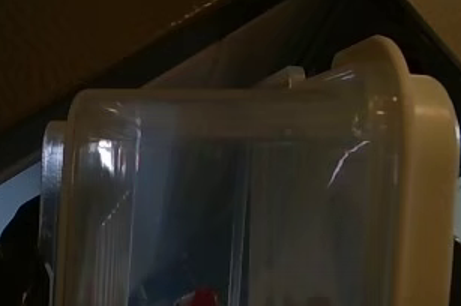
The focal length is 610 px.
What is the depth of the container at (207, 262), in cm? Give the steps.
Physical span ≈ 5.0 cm
Edge pixels: (57, 256), (450, 272)
Span in pixels = sqrt((450 - 57)^2 + (272 - 256)^2) = 393 px
Distance from the camera = focal length * physical span / span in pixels = 610 * 5.0 / 393 = 7.8 cm
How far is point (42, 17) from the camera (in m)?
0.167
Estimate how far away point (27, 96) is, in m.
0.159
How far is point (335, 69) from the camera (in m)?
0.084
